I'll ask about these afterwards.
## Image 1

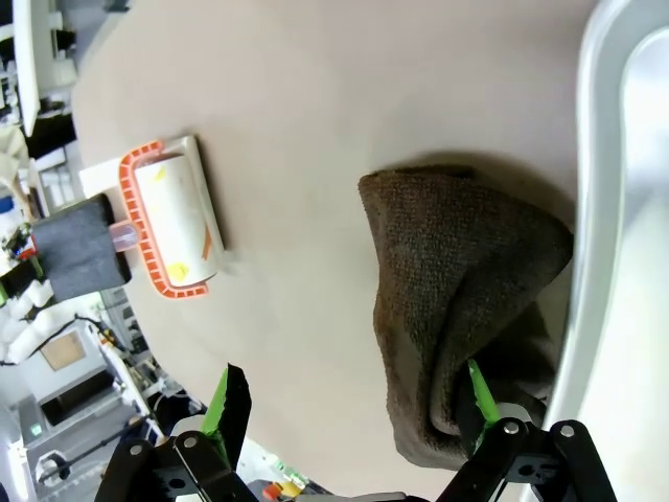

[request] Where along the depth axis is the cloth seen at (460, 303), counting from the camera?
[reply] Roughly 0.132 meters from the viewpoint.
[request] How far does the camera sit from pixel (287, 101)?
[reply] Looks like 0.218 meters.
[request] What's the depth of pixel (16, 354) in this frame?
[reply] 1.418 meters from the camera.
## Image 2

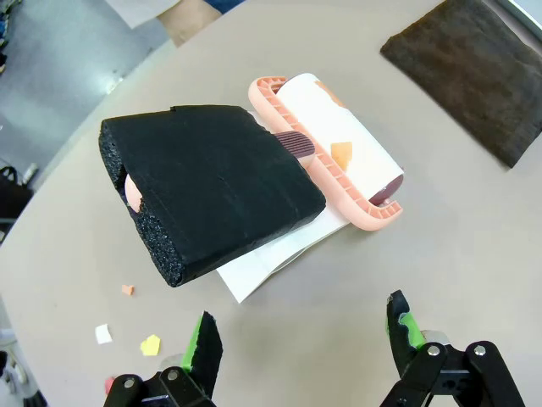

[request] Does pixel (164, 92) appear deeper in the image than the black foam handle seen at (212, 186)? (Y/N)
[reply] Y
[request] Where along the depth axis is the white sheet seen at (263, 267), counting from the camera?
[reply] Its depth is about 0.194 meters.
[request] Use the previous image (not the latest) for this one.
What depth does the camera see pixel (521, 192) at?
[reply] About 0.152 meters from the camera.
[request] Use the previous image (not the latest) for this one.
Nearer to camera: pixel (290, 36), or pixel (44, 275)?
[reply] Going with pixel (290, 36).
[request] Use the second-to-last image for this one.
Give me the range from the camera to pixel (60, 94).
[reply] Roughly 1.162 meters.
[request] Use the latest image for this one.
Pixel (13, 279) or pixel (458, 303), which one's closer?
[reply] It looks like pixel (458, 303) is nearer.
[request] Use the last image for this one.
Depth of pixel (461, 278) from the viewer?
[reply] It's roughly 0.211 meters from the lens.
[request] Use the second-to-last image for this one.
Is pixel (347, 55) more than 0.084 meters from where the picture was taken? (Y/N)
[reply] Y
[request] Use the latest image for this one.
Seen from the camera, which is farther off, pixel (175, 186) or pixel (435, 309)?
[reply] That would be pixel (435, 309).
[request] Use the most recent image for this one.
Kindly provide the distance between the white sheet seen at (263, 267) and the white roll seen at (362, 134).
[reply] roughly 0.107 meters
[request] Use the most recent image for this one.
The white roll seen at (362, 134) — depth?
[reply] 0.191 meters, roughly.
